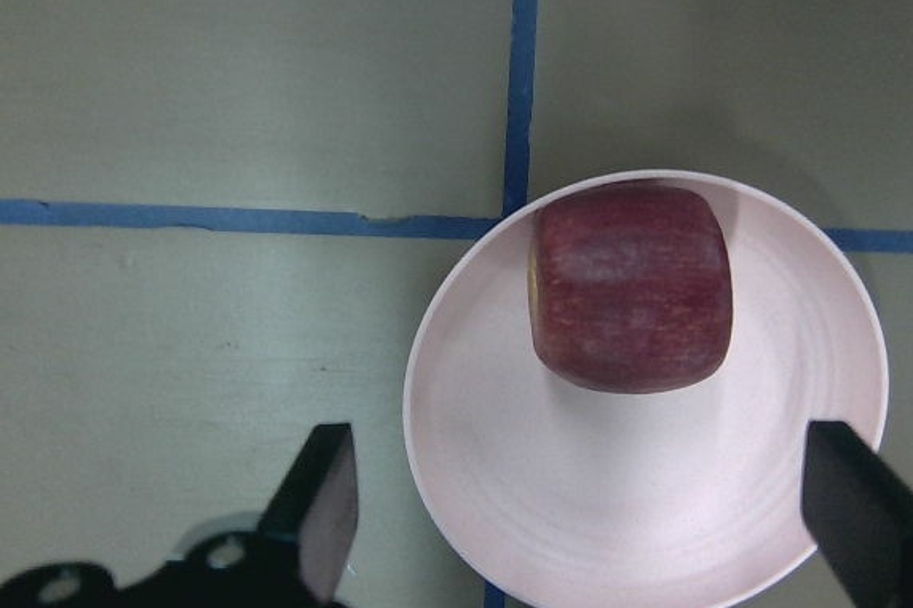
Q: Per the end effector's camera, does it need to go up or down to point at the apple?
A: up
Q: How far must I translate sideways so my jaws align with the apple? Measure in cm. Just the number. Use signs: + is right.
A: +2.0
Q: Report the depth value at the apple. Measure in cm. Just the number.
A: 23.3
